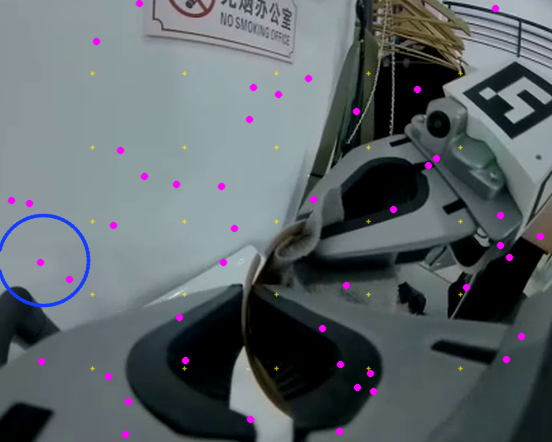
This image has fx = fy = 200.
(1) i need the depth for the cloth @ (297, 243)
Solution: 12.0 centimetres
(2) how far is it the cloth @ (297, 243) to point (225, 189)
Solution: 23.7 centimetres
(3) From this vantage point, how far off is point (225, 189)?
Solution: 32.7 centimetres
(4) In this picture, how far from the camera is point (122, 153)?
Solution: 17.9 centimetres
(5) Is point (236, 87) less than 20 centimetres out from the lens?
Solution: no
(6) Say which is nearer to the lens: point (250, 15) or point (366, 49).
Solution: point (250, 15)
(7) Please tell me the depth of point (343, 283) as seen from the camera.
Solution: 12.6 centimetres
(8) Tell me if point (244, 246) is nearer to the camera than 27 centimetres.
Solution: no
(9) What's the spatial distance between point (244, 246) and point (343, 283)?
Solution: 33.9 centimetres
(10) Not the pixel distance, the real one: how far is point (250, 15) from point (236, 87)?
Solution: 11.0 centimetres
